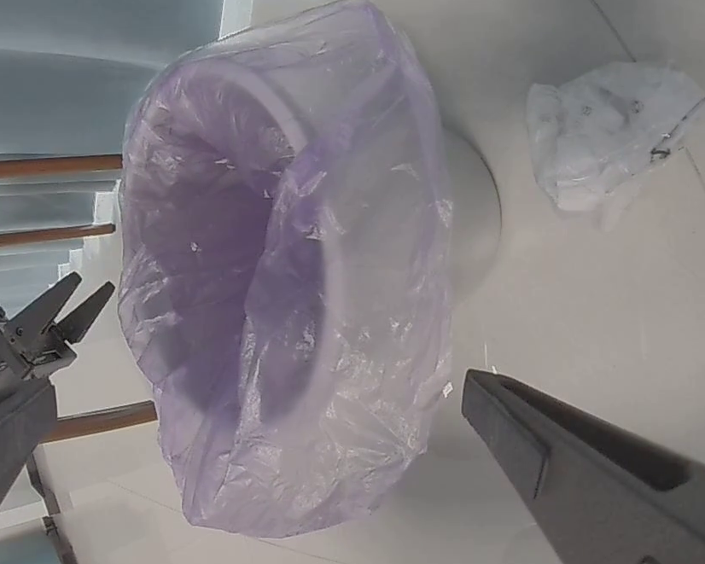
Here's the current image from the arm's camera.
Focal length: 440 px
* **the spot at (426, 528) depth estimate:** 49 cm
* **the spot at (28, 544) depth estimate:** 252 cm
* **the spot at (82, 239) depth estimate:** 99 cm
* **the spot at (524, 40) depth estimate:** 31 cm
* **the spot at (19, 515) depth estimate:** 253 cm
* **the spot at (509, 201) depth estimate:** 37 cm
